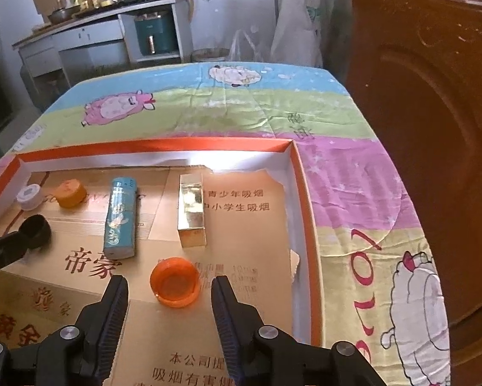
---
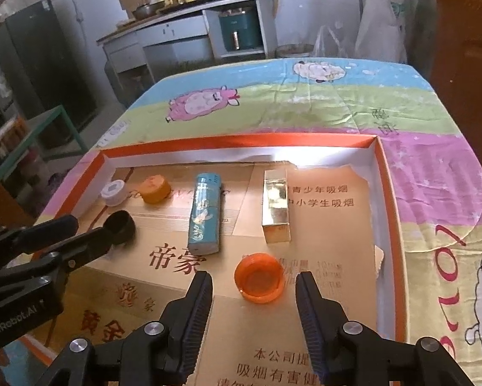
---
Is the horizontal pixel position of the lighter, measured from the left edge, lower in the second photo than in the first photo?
no
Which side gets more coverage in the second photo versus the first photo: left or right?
left
